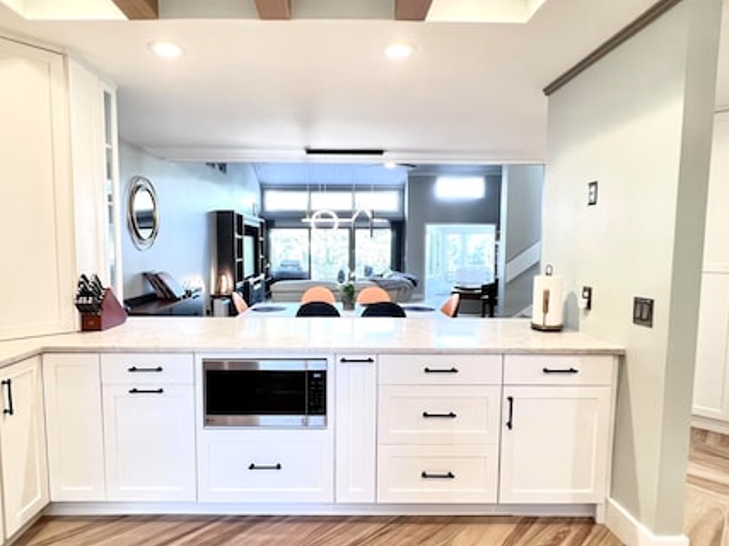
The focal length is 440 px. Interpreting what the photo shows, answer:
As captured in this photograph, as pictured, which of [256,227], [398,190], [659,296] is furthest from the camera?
[398,190]

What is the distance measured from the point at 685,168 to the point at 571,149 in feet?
2.74

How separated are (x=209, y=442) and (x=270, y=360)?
51cm

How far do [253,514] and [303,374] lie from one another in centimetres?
79

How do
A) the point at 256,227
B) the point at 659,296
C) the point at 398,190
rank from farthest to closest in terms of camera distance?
the point at 398,190
the point at 256,227
the point at 659,296

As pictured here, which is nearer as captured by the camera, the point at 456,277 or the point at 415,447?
the point at 415,447

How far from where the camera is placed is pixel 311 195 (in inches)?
425

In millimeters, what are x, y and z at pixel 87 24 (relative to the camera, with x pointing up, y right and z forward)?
(1125, -1259, 1980)

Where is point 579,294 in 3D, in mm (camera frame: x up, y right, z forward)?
(-122, 1167, 2504)

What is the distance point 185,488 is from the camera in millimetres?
2085

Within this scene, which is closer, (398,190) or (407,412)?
(407,412)

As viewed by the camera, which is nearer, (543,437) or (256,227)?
(543,437)

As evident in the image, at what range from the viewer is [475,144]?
4.53 metres

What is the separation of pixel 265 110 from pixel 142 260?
7.52 ft

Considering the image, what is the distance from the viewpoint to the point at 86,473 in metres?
2.03

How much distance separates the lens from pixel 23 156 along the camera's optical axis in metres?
2.10

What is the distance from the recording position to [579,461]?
2.19 metres

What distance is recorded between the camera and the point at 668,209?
1882 millimetres

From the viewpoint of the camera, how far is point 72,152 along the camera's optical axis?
7.34ft

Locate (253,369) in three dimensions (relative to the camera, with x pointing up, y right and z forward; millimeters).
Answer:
(-464, -535, 2082)

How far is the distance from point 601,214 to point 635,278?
0.42 m

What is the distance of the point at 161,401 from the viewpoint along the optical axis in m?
2.05

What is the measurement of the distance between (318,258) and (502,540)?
901 centimetres
